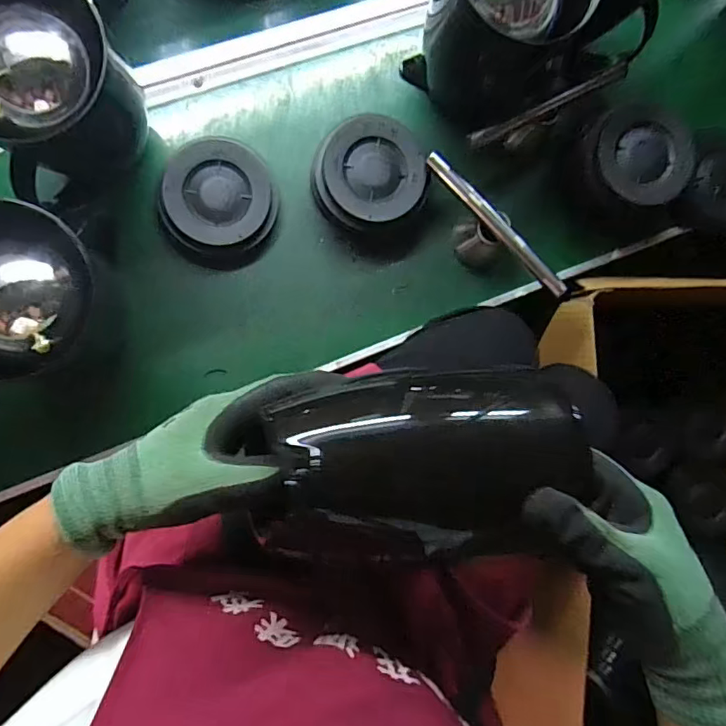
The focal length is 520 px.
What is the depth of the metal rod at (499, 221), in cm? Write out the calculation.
Endpoints: (429, 154), (564, 295)
Physical span: about 20.7 cm
Span in pixels = sqrt((564 - 429)^2 + (295 - 154)^2) = 195 px
Distance from the camera = focal length * physical span / span in pixels = 520 * 20.7 / 195 = 55.2 cm
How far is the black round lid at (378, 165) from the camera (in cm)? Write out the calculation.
Endpoints: (311, 175), (429, 176)
Physical span: about 12.8 cm
Span in pixels = sqrt((429 - 311)^2 + (176 - 175)^2) = 118 px
Distance from the camera = focal length * physical span / span in pixels = 520 * 12.8 / 118 = 56.4 cm
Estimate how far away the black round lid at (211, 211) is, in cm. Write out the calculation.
Endpoints: (220, 137), (221, 269)
Physical span: about 14.0 cm
Span in pixels = sqrt((221 - 220)^2 + (269 - 137)^2) = 132 px
Distance from the camera = focal length * physical span / span in pixels = 520 * 14.0 / 132 = 55.2 cm
